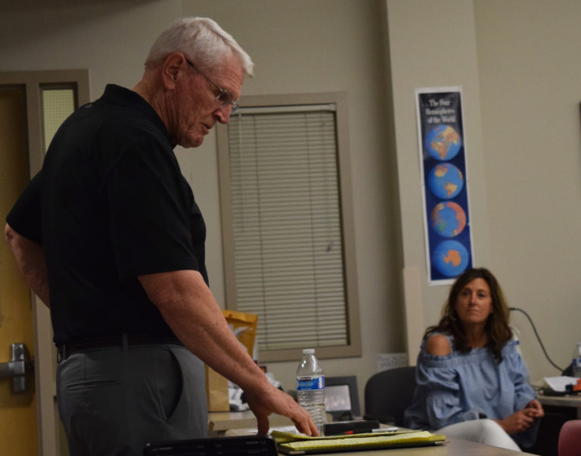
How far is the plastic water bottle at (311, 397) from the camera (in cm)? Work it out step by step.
Edges: (314, 349), (320, 433)
Actual span ~ 23.0 cm
Span in pixels = sqrt((320 - 314)**2 + (433 - 349)**2) = 84 px
Focal length ~ 1620 px
Distance = focal length * actual span / span in pixels = 1620 * 23.0 / 84 = 443.6 cm
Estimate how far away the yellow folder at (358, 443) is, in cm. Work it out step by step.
Edges: (276, 442), (445, 442)
Actual span ~ 36.7 cm
Span in pixels = 445 - 276 = 169 px
Distance = focal length * actual span / span in pixels = 1620 * 36.7 / 169 = 351.8 cm
